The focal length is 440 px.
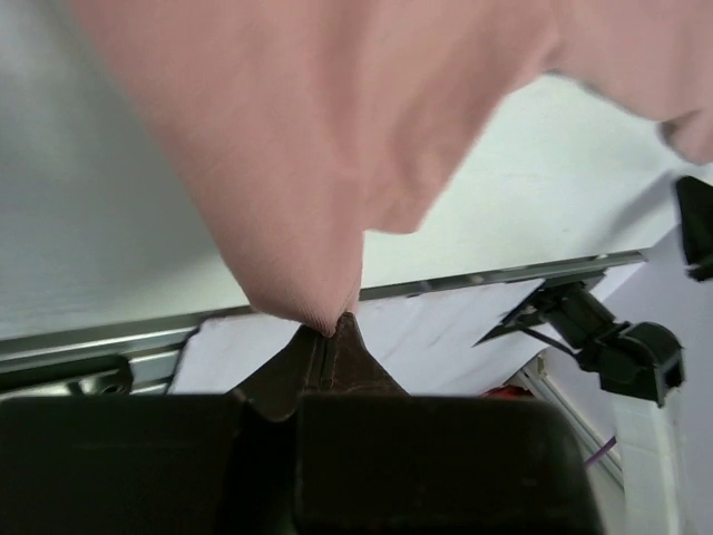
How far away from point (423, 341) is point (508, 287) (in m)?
0.099

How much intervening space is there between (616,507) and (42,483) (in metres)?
0.907

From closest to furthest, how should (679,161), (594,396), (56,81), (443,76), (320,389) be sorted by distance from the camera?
(320,389)
(56,81)
(443,76)
(679,161)
(594,396)

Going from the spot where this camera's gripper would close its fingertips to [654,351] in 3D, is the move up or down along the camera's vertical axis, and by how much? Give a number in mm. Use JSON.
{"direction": "down", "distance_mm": 67}

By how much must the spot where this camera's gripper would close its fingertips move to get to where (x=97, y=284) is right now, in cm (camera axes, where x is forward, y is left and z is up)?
(1.2, 8.8, 1.2)

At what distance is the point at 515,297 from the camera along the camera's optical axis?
0.460m

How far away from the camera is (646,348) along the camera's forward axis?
45.5 centimetres

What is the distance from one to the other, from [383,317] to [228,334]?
124 millimetres

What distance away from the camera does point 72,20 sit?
0.332ft

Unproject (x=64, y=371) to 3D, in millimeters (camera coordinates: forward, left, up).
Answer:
(187, 123, -43)

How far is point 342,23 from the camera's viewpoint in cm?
13.4

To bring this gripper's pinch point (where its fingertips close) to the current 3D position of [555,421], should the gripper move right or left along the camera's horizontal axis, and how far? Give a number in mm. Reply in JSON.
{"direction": "right", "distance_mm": 21}

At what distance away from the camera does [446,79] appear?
175 mm

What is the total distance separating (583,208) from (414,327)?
0.596 feet

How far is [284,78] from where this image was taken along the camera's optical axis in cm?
13.4

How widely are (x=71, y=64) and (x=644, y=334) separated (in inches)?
21.62

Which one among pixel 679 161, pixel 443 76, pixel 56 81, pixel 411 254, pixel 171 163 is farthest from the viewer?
pixel 679 161

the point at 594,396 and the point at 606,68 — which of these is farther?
the point at 594,396

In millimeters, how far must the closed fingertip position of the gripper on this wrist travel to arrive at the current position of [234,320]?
90

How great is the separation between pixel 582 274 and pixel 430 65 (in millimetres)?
463

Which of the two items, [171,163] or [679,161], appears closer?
[171,163]

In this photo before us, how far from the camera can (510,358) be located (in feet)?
2.394

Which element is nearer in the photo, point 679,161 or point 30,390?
point 30,390

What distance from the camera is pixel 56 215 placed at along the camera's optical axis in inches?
5.26

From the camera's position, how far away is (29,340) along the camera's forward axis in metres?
0.164

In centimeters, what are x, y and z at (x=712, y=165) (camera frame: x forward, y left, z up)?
(49.5, -41.7, 12.1)

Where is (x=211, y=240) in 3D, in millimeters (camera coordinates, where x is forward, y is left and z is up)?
(176, 55, 13)
